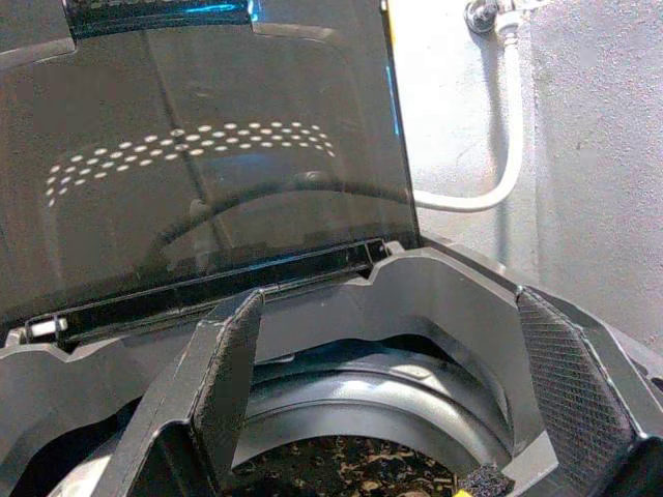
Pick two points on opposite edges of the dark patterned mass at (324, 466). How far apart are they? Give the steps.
Actual size ≈ 24.3 cm
Opposite edges: (239, 466), (443, 466)
Apparent size = 443 − 239 = 204 px
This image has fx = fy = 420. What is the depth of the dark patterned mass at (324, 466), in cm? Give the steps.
Distance = focal length × actual size / apparent size = 420 × 24.3 / 204 = 50.0 cm
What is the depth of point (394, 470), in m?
0.47
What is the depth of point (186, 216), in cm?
41.0
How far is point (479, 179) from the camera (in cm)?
69.7
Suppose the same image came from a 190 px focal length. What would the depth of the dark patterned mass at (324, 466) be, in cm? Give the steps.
Distance = focal length × actual size / apparent size = 190 × 24.3 / 204 = 22.6 cm
